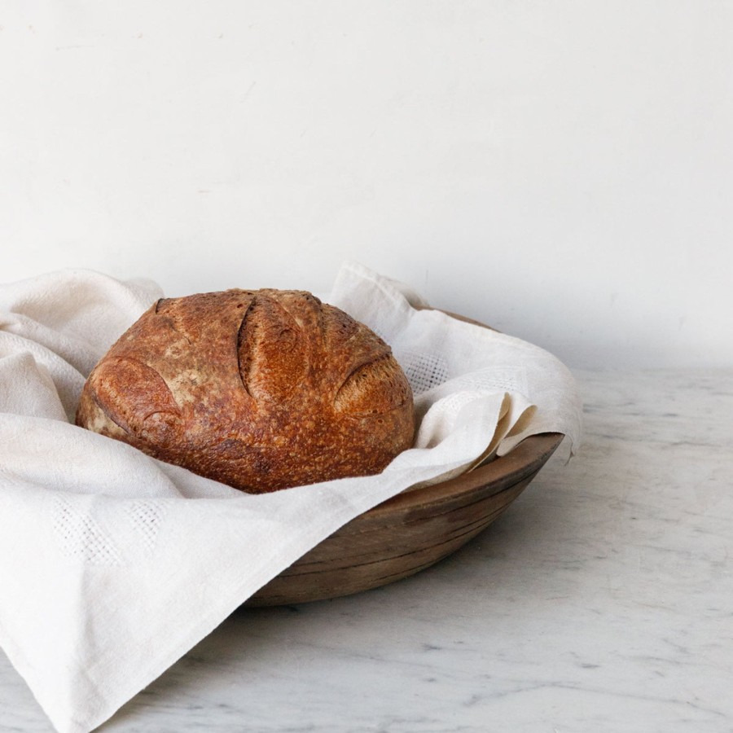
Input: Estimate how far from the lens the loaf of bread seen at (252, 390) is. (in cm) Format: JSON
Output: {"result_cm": 102}
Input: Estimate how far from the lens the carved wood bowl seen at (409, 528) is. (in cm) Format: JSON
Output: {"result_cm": 91}
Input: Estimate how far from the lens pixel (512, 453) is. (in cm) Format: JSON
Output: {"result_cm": 99}
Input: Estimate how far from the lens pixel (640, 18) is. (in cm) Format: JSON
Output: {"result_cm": 134}
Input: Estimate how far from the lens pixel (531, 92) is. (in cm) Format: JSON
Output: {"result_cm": 137}
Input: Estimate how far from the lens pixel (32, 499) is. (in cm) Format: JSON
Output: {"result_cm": 89}
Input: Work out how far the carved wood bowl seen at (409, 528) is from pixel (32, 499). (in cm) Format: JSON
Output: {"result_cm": 23}
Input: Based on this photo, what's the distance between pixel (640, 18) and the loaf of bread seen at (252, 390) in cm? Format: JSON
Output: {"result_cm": 57}
